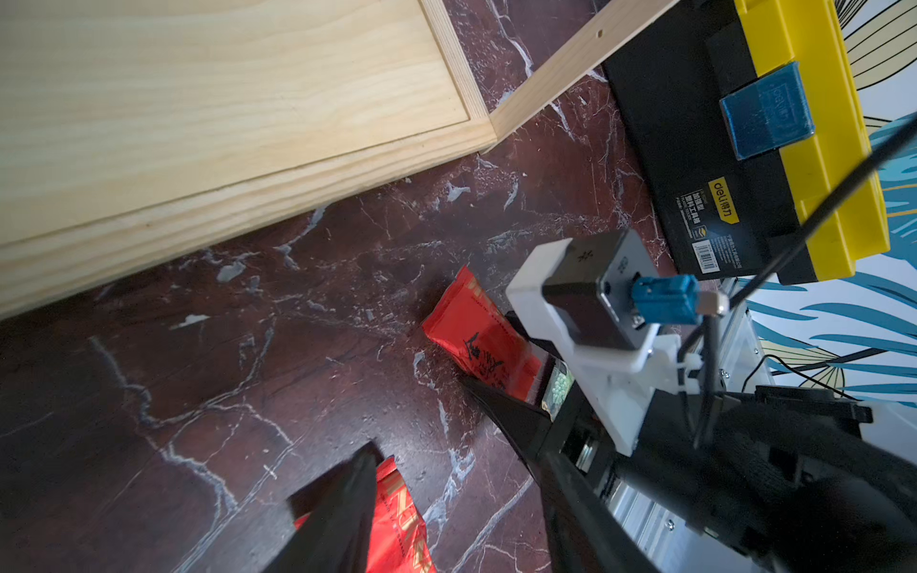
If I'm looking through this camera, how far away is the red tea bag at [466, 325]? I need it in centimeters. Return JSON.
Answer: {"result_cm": 21.4}
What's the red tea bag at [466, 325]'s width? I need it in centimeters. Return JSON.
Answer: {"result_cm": 4.6}
